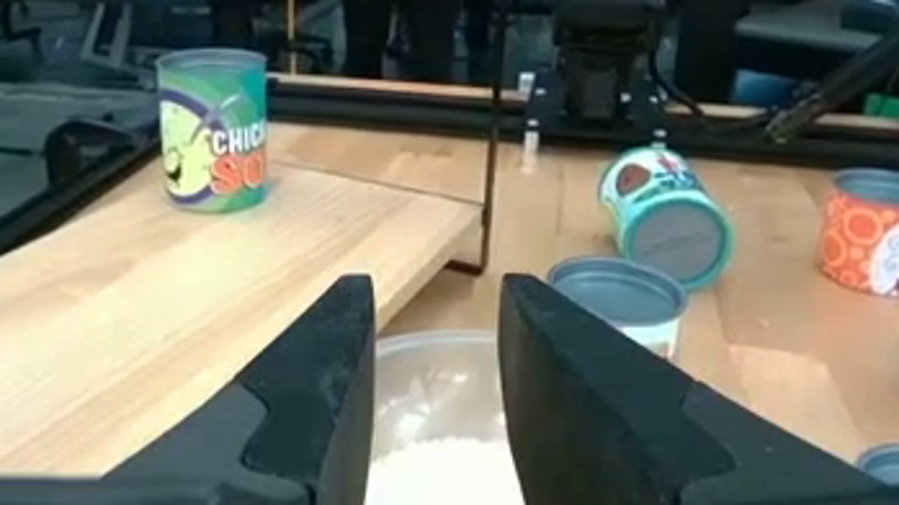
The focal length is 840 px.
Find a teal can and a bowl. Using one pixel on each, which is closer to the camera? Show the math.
Teal can: pixel (212, 78), depth: about 46.2 cm
Bowl: pixel (436, 367), depth: about 37.6 cm
Depths: 37.6 < 46.2
Closer to the camera: bowl
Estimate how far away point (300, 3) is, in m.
3.474
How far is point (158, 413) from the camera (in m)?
0.314
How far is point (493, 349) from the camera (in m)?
0.380
